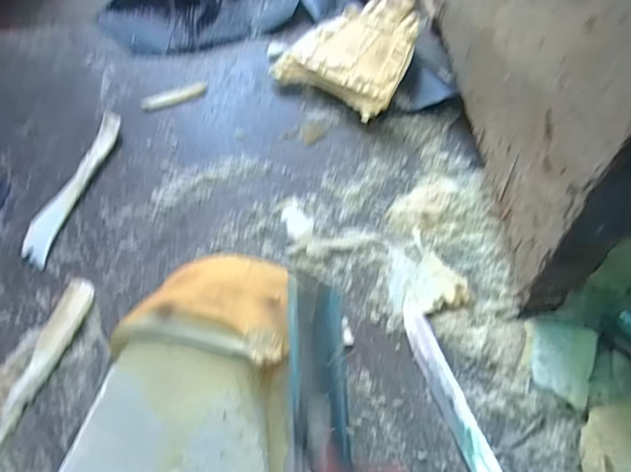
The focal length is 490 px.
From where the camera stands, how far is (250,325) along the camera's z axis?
361mm

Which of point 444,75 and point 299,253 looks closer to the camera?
point 299,253

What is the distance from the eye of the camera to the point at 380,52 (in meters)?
0.67

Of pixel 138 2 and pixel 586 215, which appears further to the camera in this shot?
pixel 138 2

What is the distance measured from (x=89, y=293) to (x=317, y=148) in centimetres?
34.3

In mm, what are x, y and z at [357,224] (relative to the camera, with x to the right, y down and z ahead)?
(51, -15, 611)

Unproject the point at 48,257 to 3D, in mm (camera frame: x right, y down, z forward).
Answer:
(-334, 27, 604)

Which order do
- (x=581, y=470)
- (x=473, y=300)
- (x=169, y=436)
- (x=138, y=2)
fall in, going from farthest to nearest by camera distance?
(x=138, y=2), (x=473, y=300), (x=581, y=470), (x=169, y=436)

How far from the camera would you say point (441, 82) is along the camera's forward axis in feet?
2.29

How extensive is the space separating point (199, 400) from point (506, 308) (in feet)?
1.16

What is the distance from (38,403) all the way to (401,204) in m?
0.47

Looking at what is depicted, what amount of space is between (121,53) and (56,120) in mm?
152

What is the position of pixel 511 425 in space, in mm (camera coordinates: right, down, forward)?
(193, 188, 490)

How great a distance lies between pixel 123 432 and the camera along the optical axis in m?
0.35

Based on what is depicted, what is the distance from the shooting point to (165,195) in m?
0.64

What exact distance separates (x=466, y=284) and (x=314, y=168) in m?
0.25

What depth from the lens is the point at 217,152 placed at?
2.210 feet

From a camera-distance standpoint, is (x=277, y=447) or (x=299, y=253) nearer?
(x=277, y=447)

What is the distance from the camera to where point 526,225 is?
0.48 metres

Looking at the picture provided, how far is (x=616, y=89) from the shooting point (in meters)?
0.32

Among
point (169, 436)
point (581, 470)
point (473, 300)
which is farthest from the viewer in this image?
point (473, 300)

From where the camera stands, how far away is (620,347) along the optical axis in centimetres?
51.6

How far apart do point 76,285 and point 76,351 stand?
7.9cm
